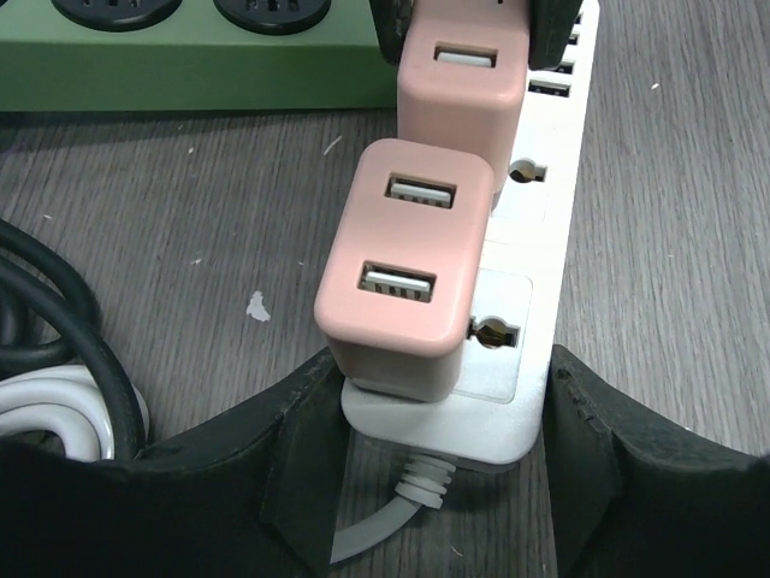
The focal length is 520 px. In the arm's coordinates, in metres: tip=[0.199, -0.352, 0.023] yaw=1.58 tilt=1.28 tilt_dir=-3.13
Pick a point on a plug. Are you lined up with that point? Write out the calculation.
Plug: pixel (394, 300)
Spot straight below the gripper: (443, 354)
Gap right in the picture ≈ -0.006 m
Gap up in the picture ≈ -0.011 m (measured in the arm's xy plane; from this camera angle, the point appears above the landing spot)
Picture right, in the arm's axes = (cos(yaw), sin(yaw)) = (cos(1.58), sin(1.58)) = (-0.009, 1.000)
Picture up, in the arm's axes = (-sin(yaw), cos(yaw)) = (-1.000, -0.009)
Move = gap right · picture right + gap up · picture up = -0.006 · (-0.009, 1.000) + (-0.011) · (-1.000, -0.009) = (0.011, -0.006) m
New position = tip + move = (0.199, -0.352) + (0.011, -0.006) = (0.210, -0.358) m
Distance to move = √(0.011² + (-0.006)²) = 0.013 m
Lined up (within 0.02 m)? 0.013 < 0.02, so yes
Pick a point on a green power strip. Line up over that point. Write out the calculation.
Green power strip: pixel (25, 60)
Spot straight below the gripper: (443, 354)
Gap right in the picture ≈ -0.122 m
Gap up in the picture ≈ 0.079 m
Picture right, in the arm's axes = (cos(yaw), sin(yaw)) = (cos(1.58), sin(1.58)) = (-0.009, 1.000)
Picture up, in the arm's axes = (-sin(yaw), cos(yaw)) = (-1.000, -0.009)
Move = gap right · picture right + gap up · picture up = -0.122 · (-0.009, 1.000) + 0.079 · (-1.000, -0.009) = (-0.078, -0.123) m
New position = tip + move = (0.199, -0.352) + (-0.078, -0.123) = (0.121, -0.475) m
Distance to move = √((-0.078)² + (-0.123)²) = 0.146 m
Lined up to begin with (within 0.02 m)? 0.146 ≥ 0.02, so no
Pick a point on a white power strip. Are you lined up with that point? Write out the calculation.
White power strip: pixel (479, 428)
Spot straight below the gripper: (443, 354)
Gap right in the picture ≈ 0.009 m
Gap up in the picture ≈ -0.024 m
Picture right, in the arm's axes = (cos(yaw), sin(yaw)) = (cos(1.58), sin(1.58)) = (-0.009, 1.000)
Picture up, in the arm's axes = (-sin(yaw), cos(yaw)) = (-1.000, -0.009)
Move = gap right · picture right + gap up · picture up = 0.009 · (-0.009, 1.000) + (-0.024) · (-1.000, -0.009) = (0.024, 0.009) m
New position = tip + move = (0.199, -0.352) + (0.024, 0.009) = (0.223, -0.343) m
Distance to move = √(0.024² + 0.009²) = 0.026 m
Lined up (within 0.02 m)? 0.026 ≥ 0.02, so no
